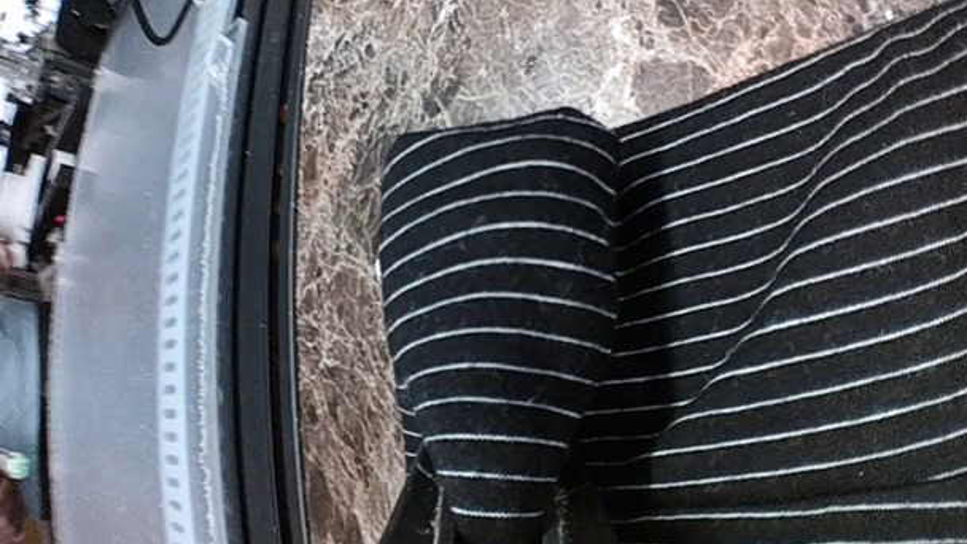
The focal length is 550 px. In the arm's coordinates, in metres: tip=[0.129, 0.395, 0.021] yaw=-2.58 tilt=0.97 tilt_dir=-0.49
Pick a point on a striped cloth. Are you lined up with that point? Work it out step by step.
Striped cloth: pixel (737, 301)
Going straight down, the gripper lands at: (535, 469)
Error right in the picture ≈ 0.046 m
Error up in the picture ≈ 0.029 m
Picture right, in the arm's axes = (cos(yaw), sin(yaw)) = (cos(-2.58), sin(-2.58)) = (-0.846, -0.533)
Picture up, in the arm's axes = (-sin(yaw), cos(yaw)) = (0.533, -0.846)
Move = error right * picture right + error up * picture up = 0.046 * (-0.846, -0.533) + 0.029 * (0.533, -0.846) = (-0.023, -0.049) m
New position = tip + move = (0.129, 0.395) + (-0.023, -0.049) = (0.106, 0.346) m
Length of the move = sqrt((-0.023)^2 + (-0.049)^2) = 0.054 m
Lined up (within 0.02 m)? 0.054 >= 0.02, so no
